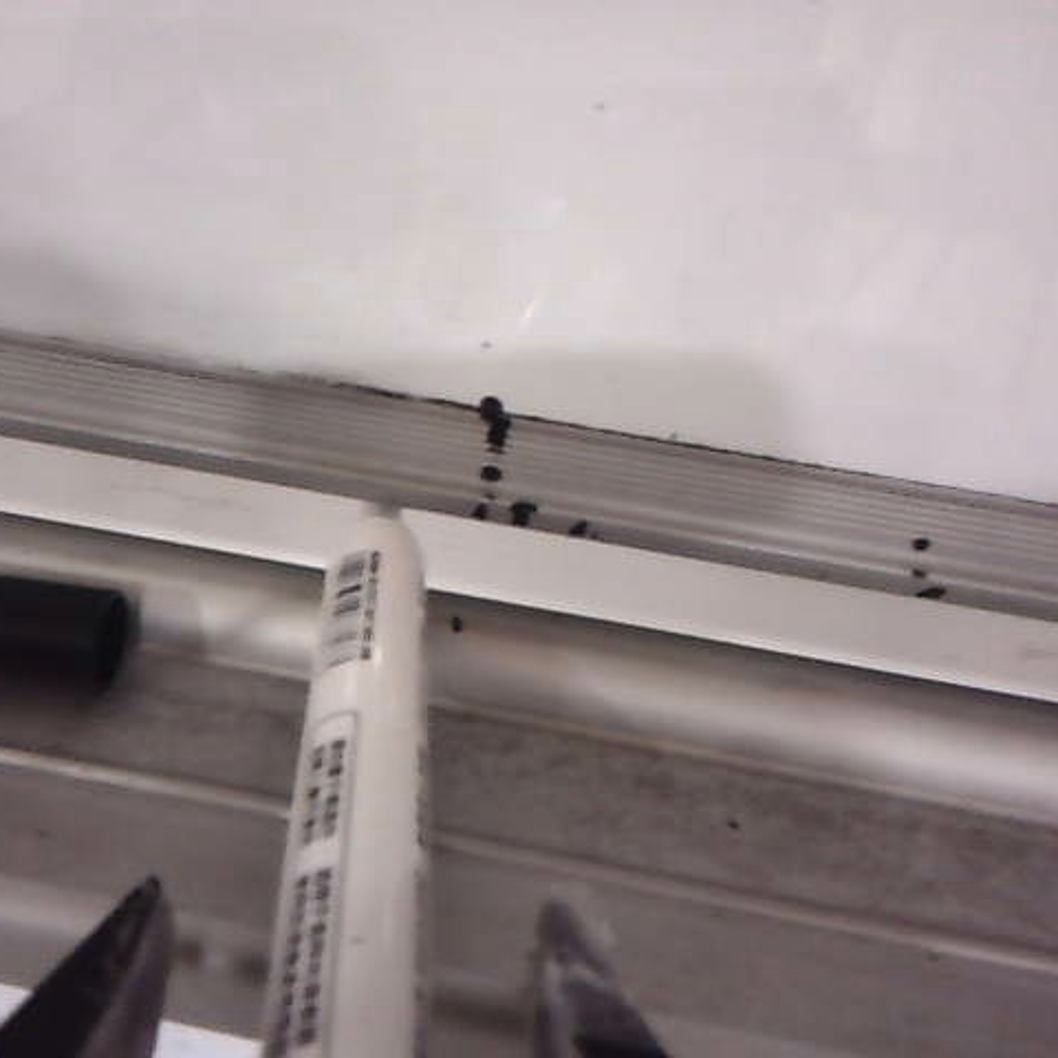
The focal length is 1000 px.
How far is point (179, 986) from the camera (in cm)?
11.4
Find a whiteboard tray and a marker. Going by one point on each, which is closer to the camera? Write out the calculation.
Whiteboard tray: pixel (781, 748), depth ≈ 14.9 cm
Marker: pixel (349, 816), depth ≈ 10.3 cm
Compare the depths: 10.3 < 14.9
Closer to the camera: marker
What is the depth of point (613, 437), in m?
0.15
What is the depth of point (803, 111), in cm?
11.6
